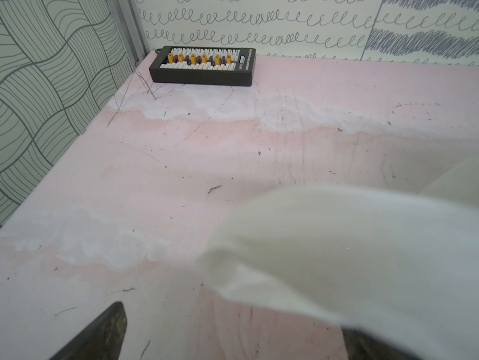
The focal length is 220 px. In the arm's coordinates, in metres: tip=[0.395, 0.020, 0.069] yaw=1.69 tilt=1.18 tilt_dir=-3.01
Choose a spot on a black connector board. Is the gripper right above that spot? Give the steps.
Black connector board: at (202, 66)
Going straight down, the gripper lands at: (237, 336)
Offset right in the image ≈ -0.041 m
Offset up in the image ≈ 0.293 m
Image right, in the arm's axes = (cos(yaw), sin(yaw)) = (cos(1.69), sin(1.69)) = (-0.119, 0.993)
Image up, in the arm's axes = (-sin(yaw), cos(yaw)) = (-0.993, -0.119)
Move = offset right * image right + offset up * image up = -0.041 * (-0.119, 0.993) + 0.293 * (-0.993, -0.119) = (-0.286, -0.076) m
New position = tip + move = (0.395, 0.020) + (-0.286, -0.076) = (0.109, -0.056) m
Distance to move = sqrt((-0.286)^2 + (-0.076)^2) = 0.296 m
Lined up (within 0.02 m)? 0.296 >= 0.02, so no
